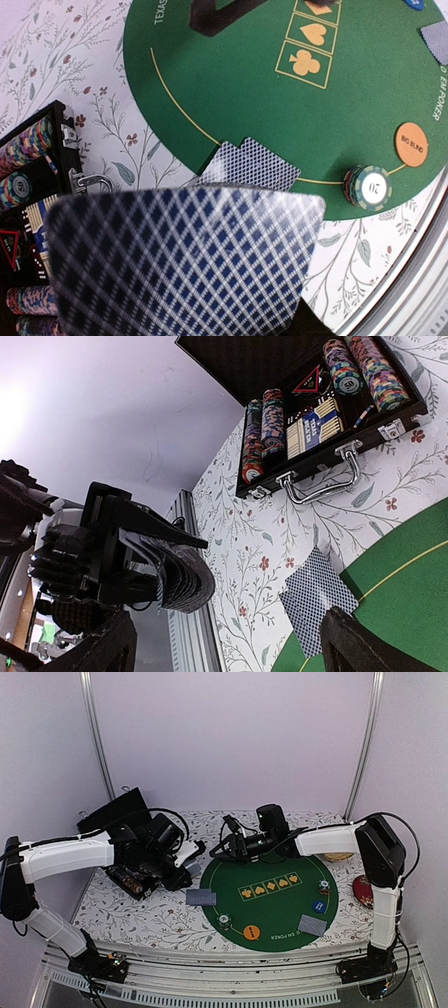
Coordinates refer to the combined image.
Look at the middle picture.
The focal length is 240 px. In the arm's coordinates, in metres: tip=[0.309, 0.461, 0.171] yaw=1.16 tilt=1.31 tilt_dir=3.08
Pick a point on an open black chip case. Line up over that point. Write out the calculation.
Open black chip case: at (322, 413)
Spot straight below the gripper: (371, 626)
Gap right in the image ≈ 0.048 m, after correcting for the viewing angle (in raw pixels, the point is left of the landing spot)
Gap up in the image ≈ 0.245 m
Image right, in the arm's axes = (cos(yaw), sin(yaw)) = (cos(1.16), sin(1.16)) = (0.399, 0.917)
Image up, in the arm's axes = (-sin(yaw), cos(yaw)) = (-0.917, 0.399)
Move = gap right × image right + gap up × image up = 0.048 × (0.399, 0.917) + 0.245 × (-0.917, 0.399) = (-0.206, 0.142) m
Goal = tip + move = (0.309, 0.461) + (-0.206, 0.142) = (0.103, 0.603) m
Length of the move = √((-0.206)² + 0.142²) = 0.250 m
Already lined up (within 0.02 m)? 0.250 ≥ 0.02, so no
